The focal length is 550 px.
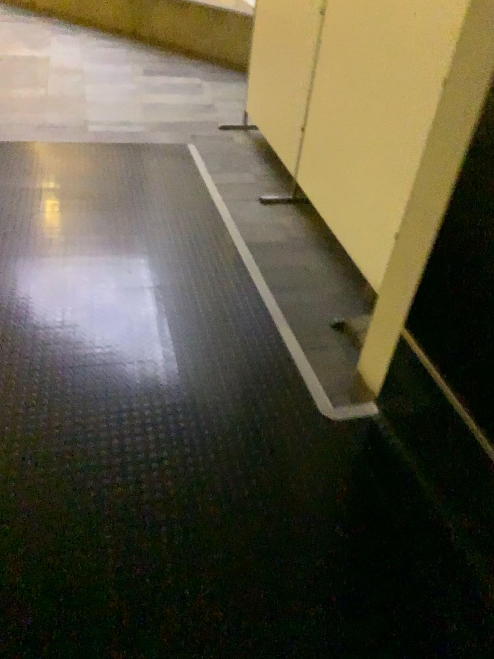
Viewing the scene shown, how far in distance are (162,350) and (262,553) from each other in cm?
86

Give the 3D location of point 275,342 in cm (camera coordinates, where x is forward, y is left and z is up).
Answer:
(211, -11, -8)

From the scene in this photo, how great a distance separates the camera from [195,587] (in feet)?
4.26

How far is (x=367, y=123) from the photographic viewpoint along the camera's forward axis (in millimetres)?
2453

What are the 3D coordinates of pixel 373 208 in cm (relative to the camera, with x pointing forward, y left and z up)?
(245, -57, 51)

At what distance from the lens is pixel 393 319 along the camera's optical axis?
5.75 ft

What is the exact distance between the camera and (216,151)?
3.94m

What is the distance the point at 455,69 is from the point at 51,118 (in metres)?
3.44

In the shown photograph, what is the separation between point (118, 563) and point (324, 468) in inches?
25.2

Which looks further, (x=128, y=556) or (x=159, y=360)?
(x=159, y=360)

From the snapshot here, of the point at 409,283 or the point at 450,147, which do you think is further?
the point at 409,283

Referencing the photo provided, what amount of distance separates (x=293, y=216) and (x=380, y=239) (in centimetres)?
101

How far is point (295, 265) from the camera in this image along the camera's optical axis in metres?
2.88

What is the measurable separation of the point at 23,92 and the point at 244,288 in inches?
116

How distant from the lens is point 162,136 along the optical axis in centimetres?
401

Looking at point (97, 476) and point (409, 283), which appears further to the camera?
point (409, 283)

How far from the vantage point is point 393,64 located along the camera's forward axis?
2.20m

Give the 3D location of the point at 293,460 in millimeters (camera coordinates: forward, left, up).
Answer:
(1653, -142, -415)

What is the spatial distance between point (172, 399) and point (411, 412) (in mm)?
761

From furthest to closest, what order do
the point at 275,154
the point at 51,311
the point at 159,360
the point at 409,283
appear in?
the point at 275,154, the point at 51,311, the point at 159,360, the point at 409,283

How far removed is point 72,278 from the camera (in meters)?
2.36

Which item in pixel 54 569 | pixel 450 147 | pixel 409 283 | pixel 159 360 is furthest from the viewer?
pixel 159 360

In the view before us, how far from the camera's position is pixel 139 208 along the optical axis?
2.99m
